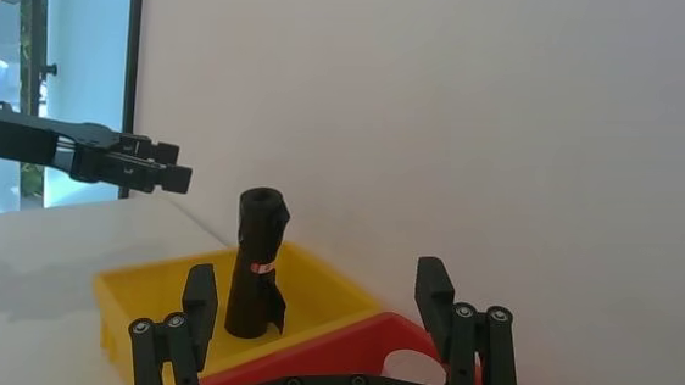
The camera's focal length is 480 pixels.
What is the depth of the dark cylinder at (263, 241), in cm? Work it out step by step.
True size ≈ 16.3 cm
Opposite edges: (252, 337), (270, 189)
Size in the image = √((270 − 252)² + (337 − 189)²) = 149 px
Depth = focal length × true size ÷ size in the image = 480 × 16.3 ÷ 149 = 52.5 cm
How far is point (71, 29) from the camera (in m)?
1.356
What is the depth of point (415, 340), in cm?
45.2
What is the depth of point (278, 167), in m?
0.639
